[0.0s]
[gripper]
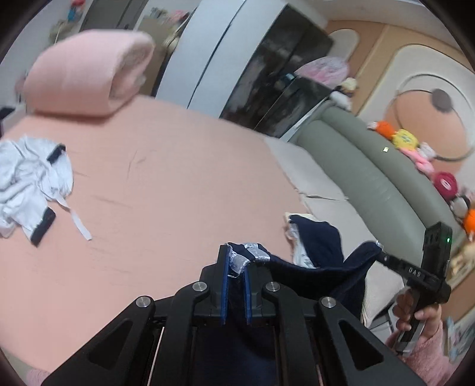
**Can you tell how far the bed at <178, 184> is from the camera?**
I'd say 0.576 metres.

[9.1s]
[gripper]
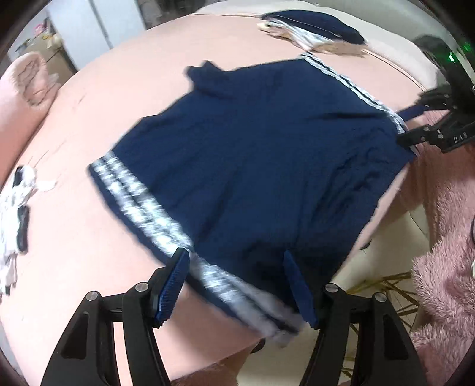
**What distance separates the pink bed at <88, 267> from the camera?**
That's 0.152 metres.

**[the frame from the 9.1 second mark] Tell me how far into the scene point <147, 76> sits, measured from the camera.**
Looks like 0.299 metres.

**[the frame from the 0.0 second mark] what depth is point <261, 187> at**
0.810 metres or so.

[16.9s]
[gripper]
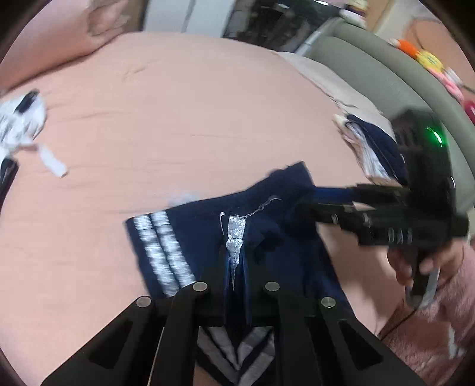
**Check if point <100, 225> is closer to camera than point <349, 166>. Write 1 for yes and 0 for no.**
1

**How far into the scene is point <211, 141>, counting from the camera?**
Its depth is about 0.247 metres.

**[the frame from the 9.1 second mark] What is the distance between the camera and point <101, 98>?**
The depth is 0.302 metres.

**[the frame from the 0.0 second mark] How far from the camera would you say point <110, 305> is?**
Somewhere near 0.242 metres.

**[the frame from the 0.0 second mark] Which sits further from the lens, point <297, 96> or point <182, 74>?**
That's point <297, 96>.

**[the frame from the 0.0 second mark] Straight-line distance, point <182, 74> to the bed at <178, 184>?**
approx 1.655 metres

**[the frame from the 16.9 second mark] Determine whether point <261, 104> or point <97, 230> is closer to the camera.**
Point <97, 230> is closest.

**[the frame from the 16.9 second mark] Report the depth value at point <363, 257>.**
It's about 0.219 metres away.

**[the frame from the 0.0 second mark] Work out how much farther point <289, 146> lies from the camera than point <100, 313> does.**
Roughly 1.155 metres.

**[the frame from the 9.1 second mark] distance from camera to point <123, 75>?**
The depth is 0.337 metres.

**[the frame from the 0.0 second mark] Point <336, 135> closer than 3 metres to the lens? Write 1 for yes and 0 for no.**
1

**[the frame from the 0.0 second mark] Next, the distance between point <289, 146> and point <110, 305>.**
It comes to 1.462 metres.

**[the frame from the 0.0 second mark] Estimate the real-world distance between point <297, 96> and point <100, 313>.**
Roughly 2.615 metres.

